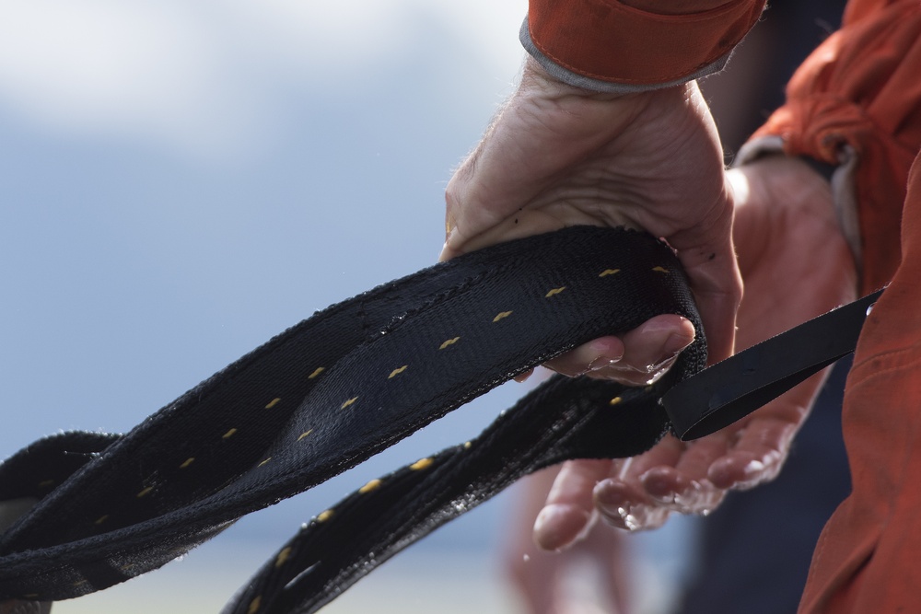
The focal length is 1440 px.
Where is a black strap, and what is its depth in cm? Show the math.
Pixel: (763, 371)
Edges: (671, 422), (881, 292)
Span in pixels = √((881 - 671)² + (422 - 292)²) = 247 px
Real span ≈ 11.3 cm
Distance = focal length · real span / span in pixels = 1440 · 11.3 / 247 = 65.9 cm
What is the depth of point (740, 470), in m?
0.91
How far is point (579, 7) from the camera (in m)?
0.65
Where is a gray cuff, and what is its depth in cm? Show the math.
Pixel: (607, 85)
Edges: (526, 50), (717, 72)
Span in pixels = √((717 - 526)² + (72 - 50)²) = 192 px
Real span ≈ 8.9 cm
Distance = focal length · real span / span in pixels = 1440 · 8.9 / 192 = 66.8 cm
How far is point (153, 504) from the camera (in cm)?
67.2
